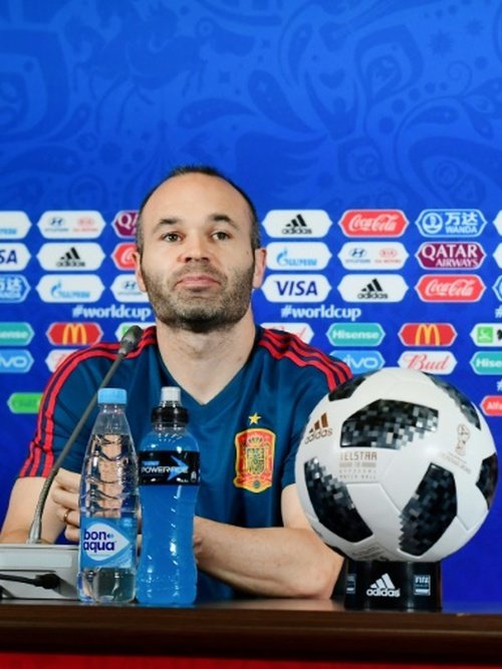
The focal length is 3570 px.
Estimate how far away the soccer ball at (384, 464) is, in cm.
394.6
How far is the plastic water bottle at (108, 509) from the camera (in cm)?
421.8
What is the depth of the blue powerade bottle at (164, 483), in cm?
408.5
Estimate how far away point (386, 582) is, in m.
3.954
